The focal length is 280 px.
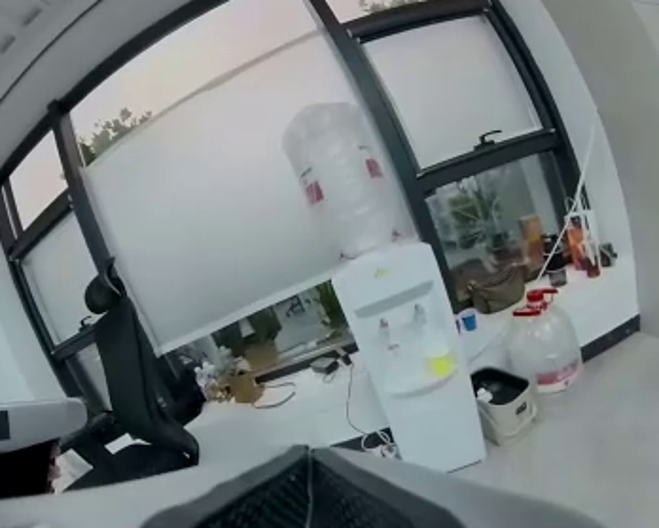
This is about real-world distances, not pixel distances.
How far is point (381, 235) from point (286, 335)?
972 millimetres

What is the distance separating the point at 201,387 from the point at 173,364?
313 millimetres

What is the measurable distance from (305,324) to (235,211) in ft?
2.382

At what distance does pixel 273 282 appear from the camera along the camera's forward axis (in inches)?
57.92

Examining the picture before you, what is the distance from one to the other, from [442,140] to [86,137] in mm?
2120

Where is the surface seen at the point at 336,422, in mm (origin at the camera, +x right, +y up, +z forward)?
(38, -702, 1151)

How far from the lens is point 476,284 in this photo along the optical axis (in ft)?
4.184

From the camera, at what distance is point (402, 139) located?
4.377 feet

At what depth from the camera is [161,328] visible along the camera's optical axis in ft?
4.986

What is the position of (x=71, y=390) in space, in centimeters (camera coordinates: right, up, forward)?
(-192.2, -89.0, 151.6)

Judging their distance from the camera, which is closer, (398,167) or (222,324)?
(398,167)

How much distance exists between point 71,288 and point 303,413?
1.748 metres

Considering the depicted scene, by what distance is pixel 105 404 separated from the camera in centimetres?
163.2

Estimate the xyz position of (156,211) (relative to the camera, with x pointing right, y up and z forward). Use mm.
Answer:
(-962, 321, 1453)

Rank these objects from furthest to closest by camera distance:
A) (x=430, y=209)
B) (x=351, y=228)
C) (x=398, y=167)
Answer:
(x=430, y=209)
(x=398, y=167)
(x=351, y=228)

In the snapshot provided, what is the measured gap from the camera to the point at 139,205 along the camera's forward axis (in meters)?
1.455

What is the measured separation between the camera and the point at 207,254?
146.4 centimetres

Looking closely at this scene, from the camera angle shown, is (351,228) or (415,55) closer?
(351,228)

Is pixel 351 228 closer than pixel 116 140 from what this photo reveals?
Yes

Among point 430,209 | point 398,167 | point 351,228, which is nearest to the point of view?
point 351,228

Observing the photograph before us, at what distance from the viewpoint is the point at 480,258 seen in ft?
5.070

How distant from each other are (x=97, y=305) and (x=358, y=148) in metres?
1.134

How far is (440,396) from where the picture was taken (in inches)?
32.67
